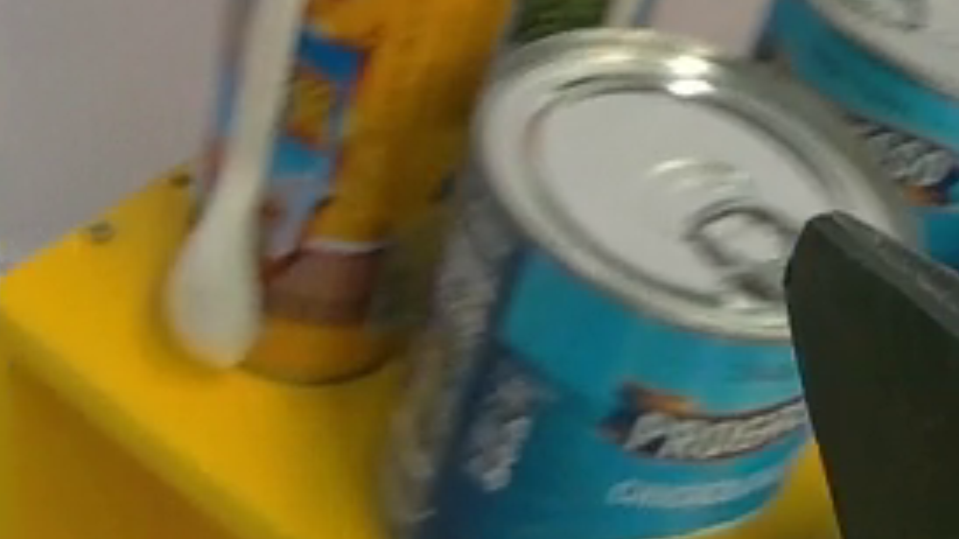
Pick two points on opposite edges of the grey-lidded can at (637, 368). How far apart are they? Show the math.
Physical size ≈ 7.4 cm
Edge pixels: (443, 268), (797, 451)
Size in pixels = √((797 − 443)² + (451 − 268)²) = 399 px
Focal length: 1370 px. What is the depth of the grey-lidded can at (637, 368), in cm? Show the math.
Depth = focal length × physical size ÷ size in pixels = 1370 × 7.4 ÷ 399 = 25.4 cm
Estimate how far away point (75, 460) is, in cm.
40.2
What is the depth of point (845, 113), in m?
0.316
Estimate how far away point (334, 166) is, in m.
0.294
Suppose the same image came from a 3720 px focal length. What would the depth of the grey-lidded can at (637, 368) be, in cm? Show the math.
Depth = focal length × physical size ÷ size in pixels = 3720 × 7.4 ÷ 399 = 69.0 cm
